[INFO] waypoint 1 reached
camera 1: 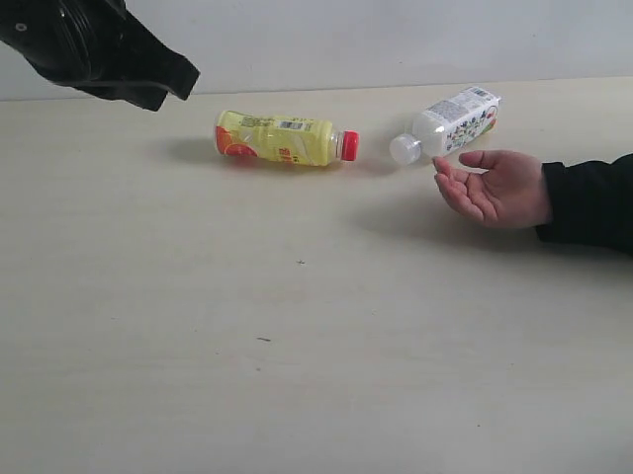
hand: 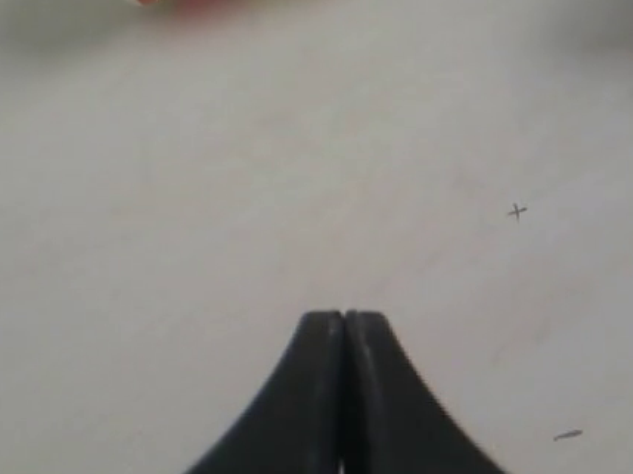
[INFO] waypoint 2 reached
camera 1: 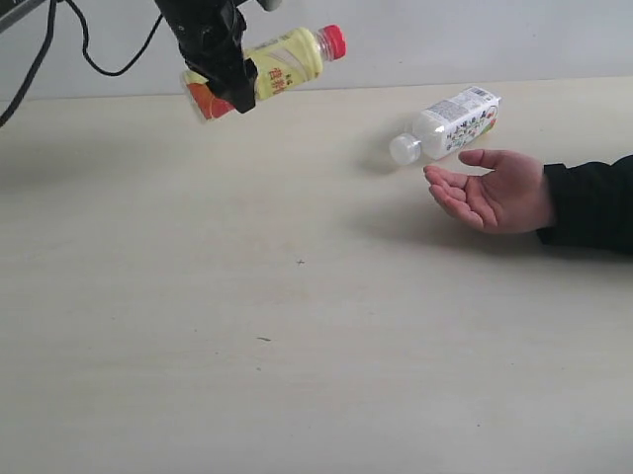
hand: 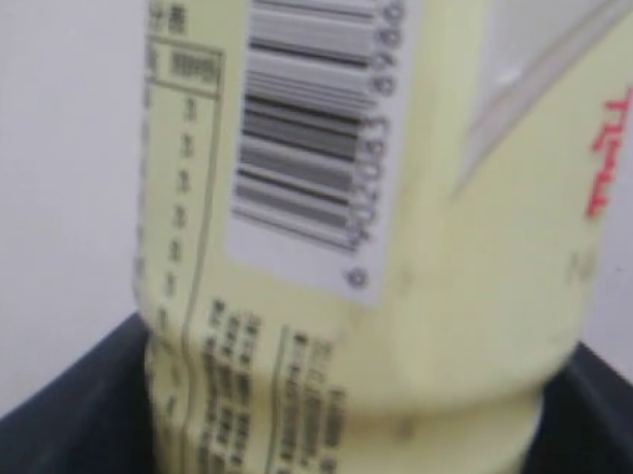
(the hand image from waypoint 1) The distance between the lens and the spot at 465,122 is 0.370 metres.
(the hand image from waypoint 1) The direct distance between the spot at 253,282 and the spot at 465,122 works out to 0.136 metres.
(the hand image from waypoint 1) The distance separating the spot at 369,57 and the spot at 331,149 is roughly 0.055 metres.
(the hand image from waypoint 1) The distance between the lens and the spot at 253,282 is 0.367 metres.
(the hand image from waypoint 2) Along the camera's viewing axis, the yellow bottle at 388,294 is 0.070 metres out.
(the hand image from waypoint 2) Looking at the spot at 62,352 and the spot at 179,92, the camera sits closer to the spot at 179,92.
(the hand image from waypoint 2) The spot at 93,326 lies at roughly 0.293 metres from the camera.
